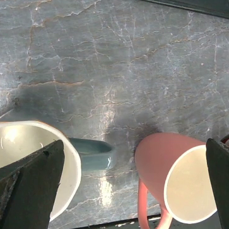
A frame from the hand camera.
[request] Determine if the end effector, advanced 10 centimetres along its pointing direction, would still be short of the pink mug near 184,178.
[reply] No.
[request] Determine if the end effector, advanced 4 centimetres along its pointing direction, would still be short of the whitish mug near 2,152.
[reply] Yes.
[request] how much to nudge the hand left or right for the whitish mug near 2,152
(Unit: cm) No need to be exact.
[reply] 14 centimetres to the left.
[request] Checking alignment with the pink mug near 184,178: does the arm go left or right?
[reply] Right.
